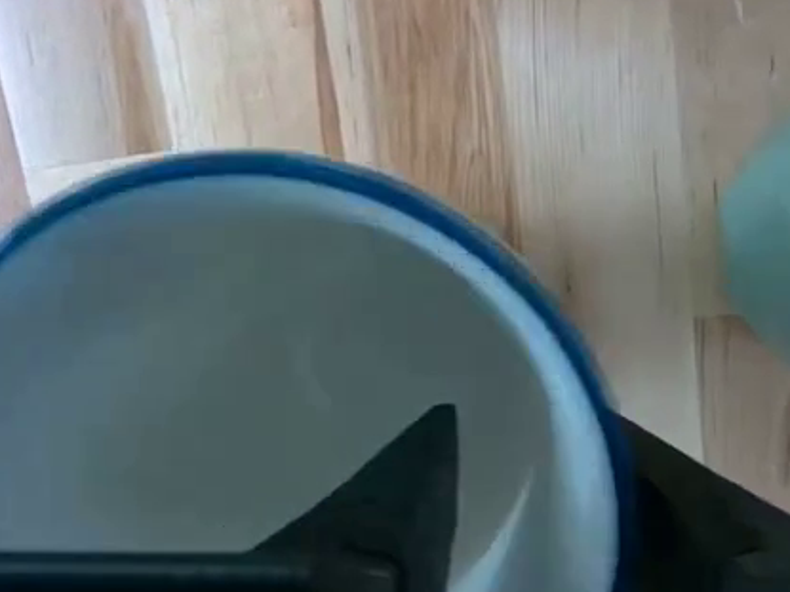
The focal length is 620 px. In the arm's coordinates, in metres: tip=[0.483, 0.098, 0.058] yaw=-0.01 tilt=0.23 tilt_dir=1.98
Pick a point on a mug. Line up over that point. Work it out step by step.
Mug: at (225, 315)
Spot straight below the gripper: (530, 364)
Error right in the image ≈ -0.064 m
Error up in the image ≈ 0.019 m
Image right, in the arm's axes = (cos(yaw), sin(yaw)) = (cos(-0.01), sin(-0.01)) = (1.000, -0.010)
Image up, in the arm's axes = (-sin(yaw), cos(yaw)) = (0.010, 1.000)
Move = error right × image right + error up × image up = -0.064 × (1.000, -0.010) + 0.019 × (0.010, 1.000) = (-0.064, 0.020) m
Target = tip + move = (0.483, 0.098) + (-0.064, 0.020) = (0.419, 0.118) m
Length of the move = √((-0.064)² + 0.020²) = 0.067 m
Lined up to begin with (within 0.02 m)? 0.067 ≥ 0.02, so no
